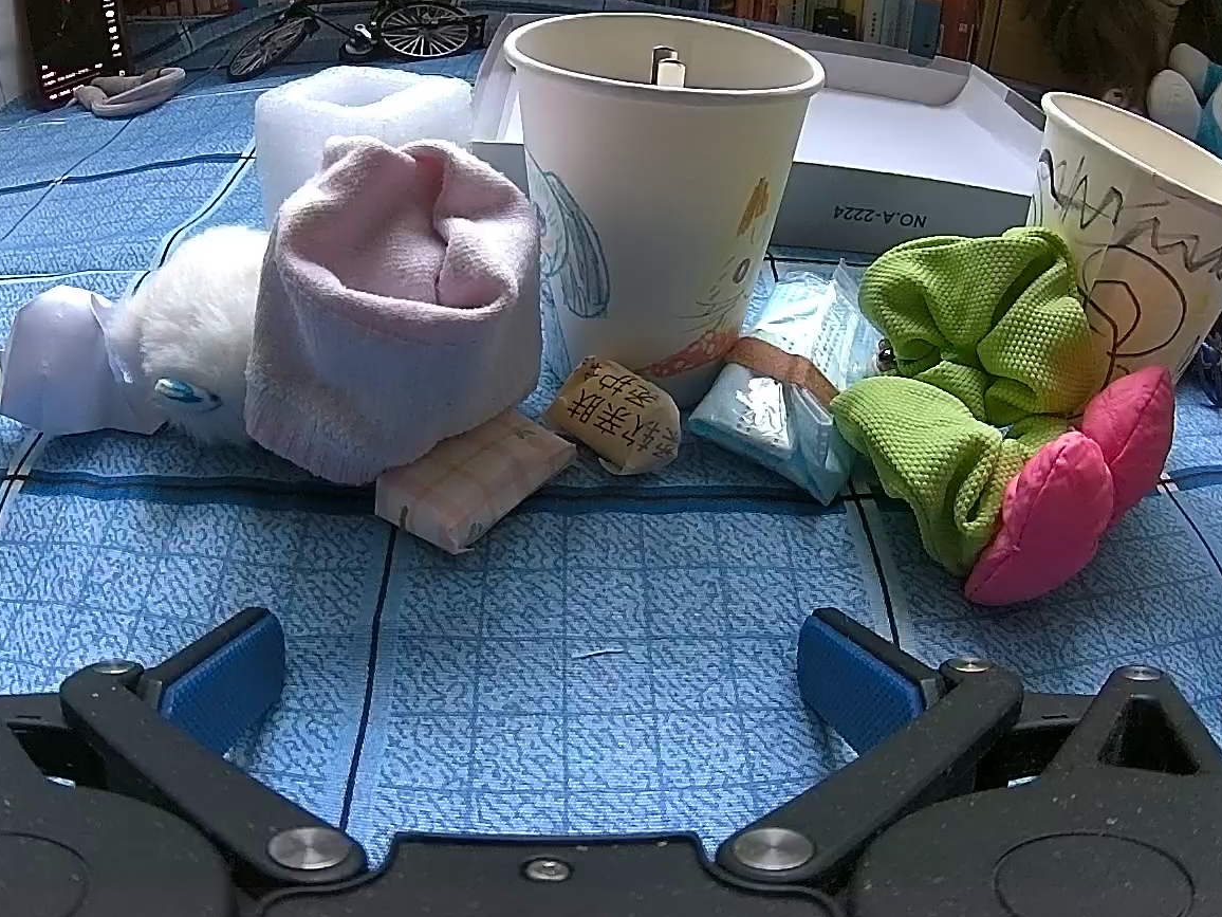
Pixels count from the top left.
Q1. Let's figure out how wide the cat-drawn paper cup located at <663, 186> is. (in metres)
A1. 0.062m, roughly.

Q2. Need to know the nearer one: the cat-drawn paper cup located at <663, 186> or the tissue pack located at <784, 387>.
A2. Pretty sure it's the cat-drawn paper cup.

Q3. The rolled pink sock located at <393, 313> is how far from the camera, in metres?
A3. 0.138m or so.

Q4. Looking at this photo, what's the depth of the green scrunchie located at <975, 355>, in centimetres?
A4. It's 17.8cm away.

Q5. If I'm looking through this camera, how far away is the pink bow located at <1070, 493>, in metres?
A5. Around 0.134m.

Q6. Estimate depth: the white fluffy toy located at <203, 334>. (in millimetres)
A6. 173mm or so.

